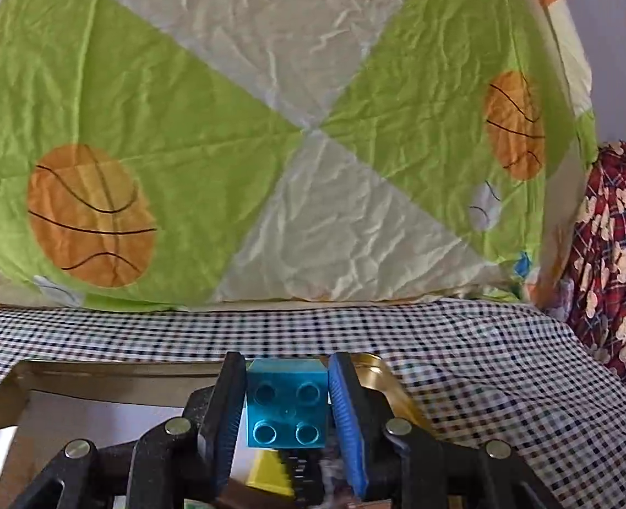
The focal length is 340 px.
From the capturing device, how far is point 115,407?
20.8 cm

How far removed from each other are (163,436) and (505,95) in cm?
51.9

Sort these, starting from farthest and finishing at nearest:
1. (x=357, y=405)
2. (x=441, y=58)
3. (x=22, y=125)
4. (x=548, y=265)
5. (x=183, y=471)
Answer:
(x=548, y=265) → (x=441, y=58) → (x=22, y=125) → (x=357, y=405) → (x=183, y=471)

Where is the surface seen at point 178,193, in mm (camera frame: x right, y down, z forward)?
(-135, -63, 320)

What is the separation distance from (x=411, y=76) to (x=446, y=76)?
53mm

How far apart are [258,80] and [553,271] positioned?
0.609 meters

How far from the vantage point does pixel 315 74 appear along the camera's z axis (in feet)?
1.058

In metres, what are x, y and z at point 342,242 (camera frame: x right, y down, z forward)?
(0.033, -0.013, 0.384)

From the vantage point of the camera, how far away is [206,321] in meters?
0.371

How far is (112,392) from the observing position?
8.19 inches

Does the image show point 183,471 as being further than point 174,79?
No

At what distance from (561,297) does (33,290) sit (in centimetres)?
86.8

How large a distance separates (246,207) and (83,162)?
0.183 metres

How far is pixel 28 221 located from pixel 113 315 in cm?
15.9

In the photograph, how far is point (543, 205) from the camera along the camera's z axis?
1.415 feet

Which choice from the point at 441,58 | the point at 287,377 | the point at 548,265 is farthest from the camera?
the point at 548,265

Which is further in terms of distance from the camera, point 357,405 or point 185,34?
point 185,34

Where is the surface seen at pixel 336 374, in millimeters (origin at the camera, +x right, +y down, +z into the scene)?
(8, 39, 104)

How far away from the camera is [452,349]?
0.336 metres

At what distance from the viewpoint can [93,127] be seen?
10.77 inches

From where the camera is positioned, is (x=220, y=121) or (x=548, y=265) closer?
(x=220, y=121)

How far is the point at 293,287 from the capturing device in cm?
39.2

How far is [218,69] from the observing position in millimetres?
295
